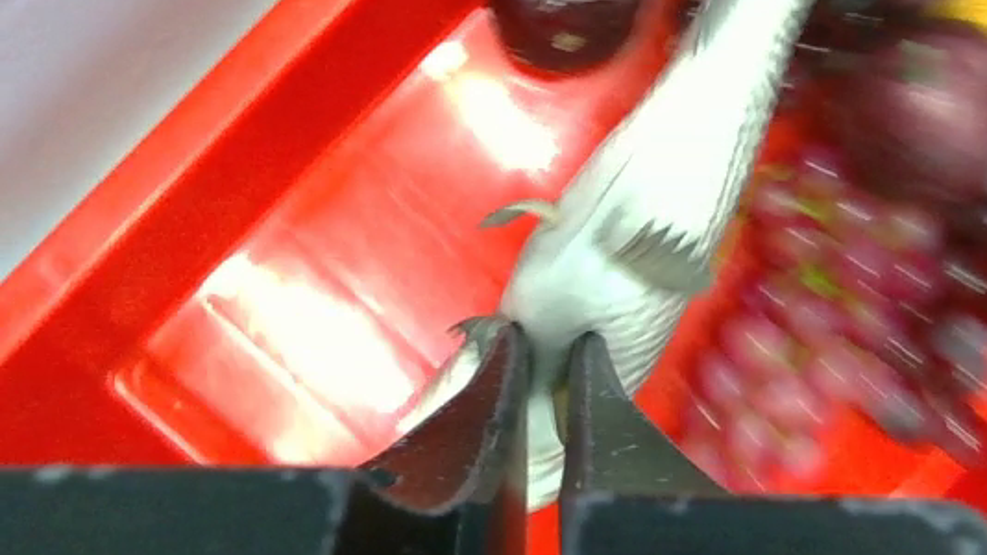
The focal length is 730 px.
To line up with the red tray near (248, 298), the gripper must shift left.
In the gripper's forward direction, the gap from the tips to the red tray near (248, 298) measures 0.07 meters.
